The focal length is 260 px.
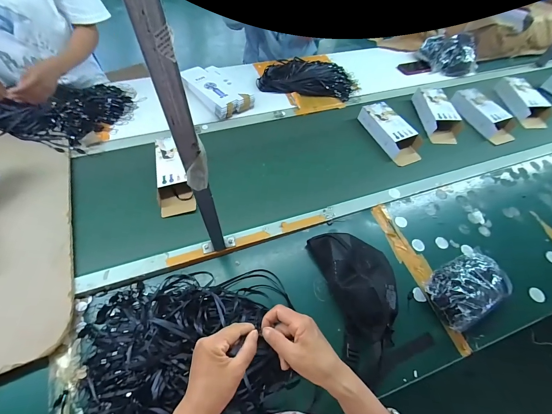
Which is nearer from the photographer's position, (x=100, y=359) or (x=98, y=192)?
(x=100, y=359)

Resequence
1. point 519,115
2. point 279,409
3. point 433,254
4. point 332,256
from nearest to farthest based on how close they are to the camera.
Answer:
point 279,409 < point 332,256 < point 433,254 < point 519,115

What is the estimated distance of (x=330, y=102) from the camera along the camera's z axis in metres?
1.01

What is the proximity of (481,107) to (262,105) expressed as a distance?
812mm

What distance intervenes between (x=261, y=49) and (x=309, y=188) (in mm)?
764

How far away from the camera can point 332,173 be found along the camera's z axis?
1.01 m

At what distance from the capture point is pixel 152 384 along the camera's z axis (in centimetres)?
47.3

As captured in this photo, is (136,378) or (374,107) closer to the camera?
(136,378)

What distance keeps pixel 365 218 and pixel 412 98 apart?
0.61 meters

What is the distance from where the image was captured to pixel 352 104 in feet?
3.29

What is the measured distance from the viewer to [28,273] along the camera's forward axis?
0.63 metres

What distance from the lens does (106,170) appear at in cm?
77.3

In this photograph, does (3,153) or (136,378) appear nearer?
(136,378)

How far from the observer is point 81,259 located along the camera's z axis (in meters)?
0.63

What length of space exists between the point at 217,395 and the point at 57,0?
1.09m

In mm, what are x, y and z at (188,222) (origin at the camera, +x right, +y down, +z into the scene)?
(-246, 42, 725)

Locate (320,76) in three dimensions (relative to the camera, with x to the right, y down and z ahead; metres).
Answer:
(0.179, -0.528, 1.036)

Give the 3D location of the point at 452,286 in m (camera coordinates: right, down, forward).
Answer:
(0.392, 0.176, 0.570)

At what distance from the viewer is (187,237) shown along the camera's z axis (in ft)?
2.33

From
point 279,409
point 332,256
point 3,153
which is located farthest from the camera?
point 3,153

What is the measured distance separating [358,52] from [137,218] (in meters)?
1.20

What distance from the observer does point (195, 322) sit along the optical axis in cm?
52.9

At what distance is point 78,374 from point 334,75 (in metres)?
1.19
